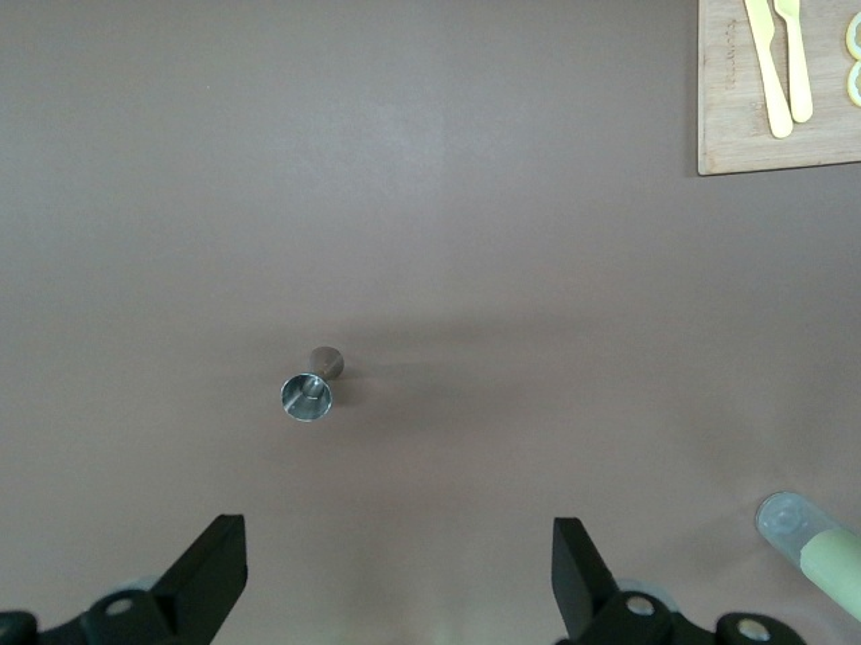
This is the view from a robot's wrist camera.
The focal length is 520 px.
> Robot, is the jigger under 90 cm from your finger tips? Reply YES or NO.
YES.
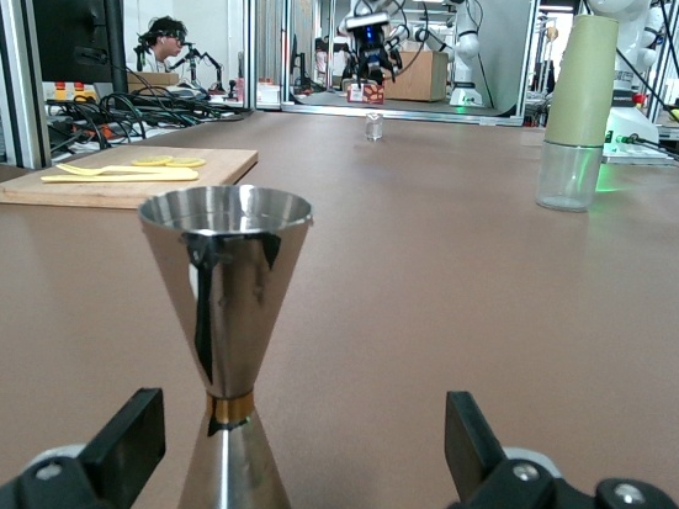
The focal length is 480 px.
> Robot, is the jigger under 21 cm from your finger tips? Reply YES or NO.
YES.
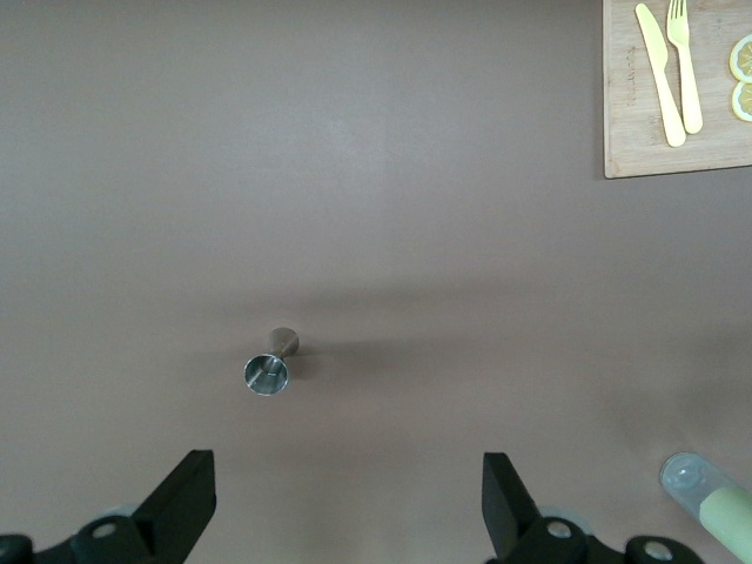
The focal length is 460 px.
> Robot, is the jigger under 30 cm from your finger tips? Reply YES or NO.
NO.
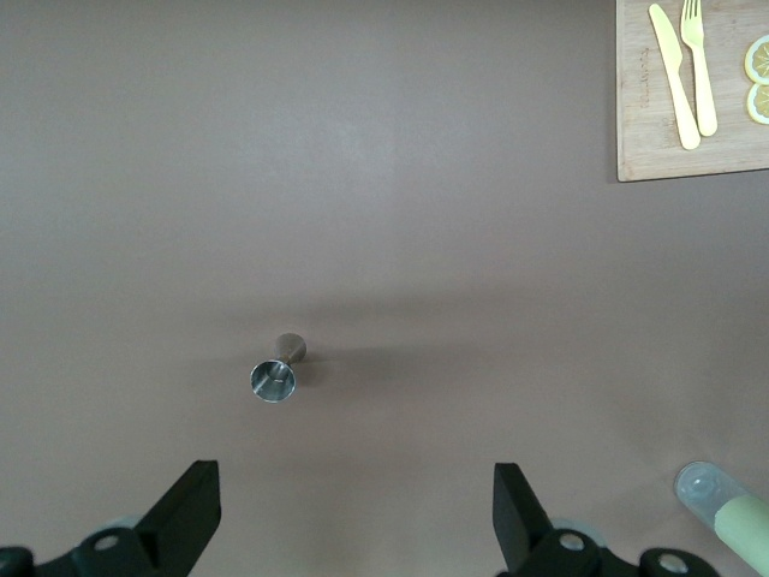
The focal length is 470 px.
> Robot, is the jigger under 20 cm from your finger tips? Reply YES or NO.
NO.
